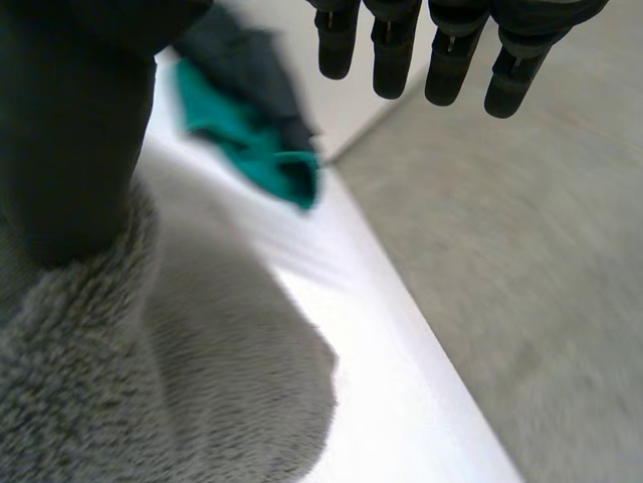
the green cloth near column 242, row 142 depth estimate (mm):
476
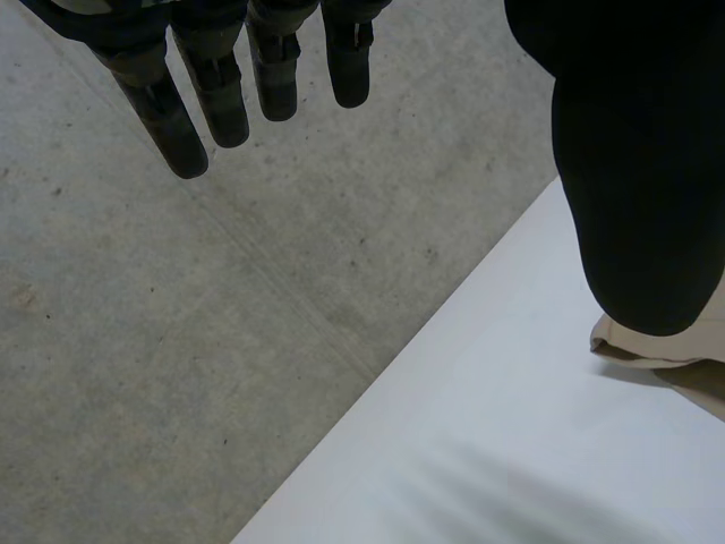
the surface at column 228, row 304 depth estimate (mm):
625
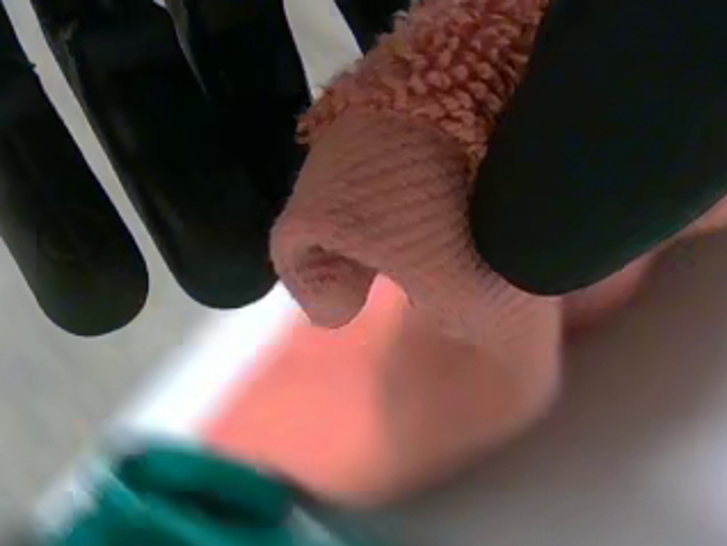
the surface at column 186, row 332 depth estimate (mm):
600
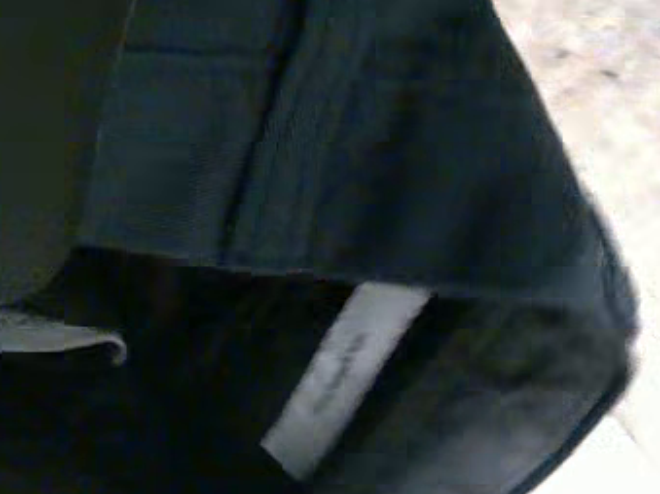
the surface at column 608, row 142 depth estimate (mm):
534
